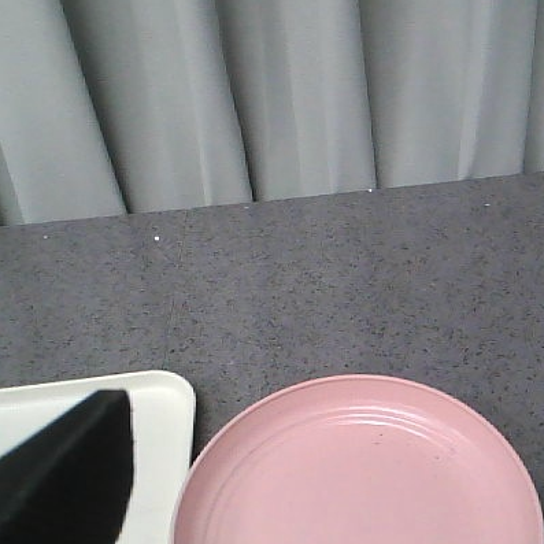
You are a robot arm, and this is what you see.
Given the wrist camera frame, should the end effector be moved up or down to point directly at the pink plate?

down

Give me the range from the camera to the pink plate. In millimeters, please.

401

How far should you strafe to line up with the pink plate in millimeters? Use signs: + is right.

8

